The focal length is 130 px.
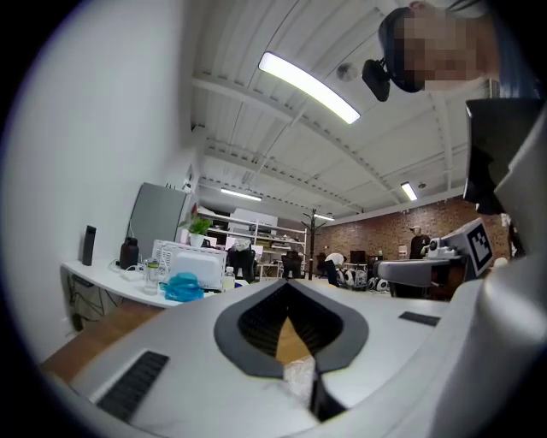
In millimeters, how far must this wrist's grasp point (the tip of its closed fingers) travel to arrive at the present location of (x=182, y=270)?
772

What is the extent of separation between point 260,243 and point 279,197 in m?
1.50

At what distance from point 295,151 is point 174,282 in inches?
91.35

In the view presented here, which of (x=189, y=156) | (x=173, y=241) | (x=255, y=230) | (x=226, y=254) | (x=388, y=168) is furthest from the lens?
(x=255, y=230)

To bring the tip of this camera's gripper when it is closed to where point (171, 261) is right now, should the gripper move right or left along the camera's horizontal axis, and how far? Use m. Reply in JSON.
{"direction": "left", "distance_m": 0.612}

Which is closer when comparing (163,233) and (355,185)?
(163,233)

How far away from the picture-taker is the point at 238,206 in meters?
3.54

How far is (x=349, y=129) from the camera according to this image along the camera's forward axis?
1.46m

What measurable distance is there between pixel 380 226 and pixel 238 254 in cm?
399.8

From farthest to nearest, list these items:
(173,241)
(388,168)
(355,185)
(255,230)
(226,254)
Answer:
(255,230), (355,185), (388,168), (173,241), (226,254)

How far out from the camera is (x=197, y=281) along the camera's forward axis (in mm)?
588

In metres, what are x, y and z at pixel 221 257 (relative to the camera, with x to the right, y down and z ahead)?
(-0.353, 0.241, 0.734)

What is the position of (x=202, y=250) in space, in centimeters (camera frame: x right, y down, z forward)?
(-45.6, 19.3, 69.1)

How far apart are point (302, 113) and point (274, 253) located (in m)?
3.06

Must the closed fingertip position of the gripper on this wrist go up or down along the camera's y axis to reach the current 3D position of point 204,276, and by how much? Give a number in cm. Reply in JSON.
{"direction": "down", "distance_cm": 28.7}

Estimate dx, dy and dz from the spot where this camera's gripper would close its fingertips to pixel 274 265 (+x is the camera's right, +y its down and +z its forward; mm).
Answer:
(-119, 1128, 2956)

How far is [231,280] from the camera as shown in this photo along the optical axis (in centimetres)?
63.7

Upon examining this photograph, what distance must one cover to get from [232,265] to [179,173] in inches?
63.49

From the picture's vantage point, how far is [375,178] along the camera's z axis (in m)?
2.17

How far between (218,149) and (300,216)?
3.11 meters

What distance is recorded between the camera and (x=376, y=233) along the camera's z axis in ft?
11.05

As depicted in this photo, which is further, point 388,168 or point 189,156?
point 388,168

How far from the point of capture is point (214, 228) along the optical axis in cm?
300.2

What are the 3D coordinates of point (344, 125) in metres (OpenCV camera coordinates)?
(0.878, -1.260, 1.417)

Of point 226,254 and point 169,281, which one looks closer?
point 169,281

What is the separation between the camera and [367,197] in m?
3.21

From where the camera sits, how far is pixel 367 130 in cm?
139.4
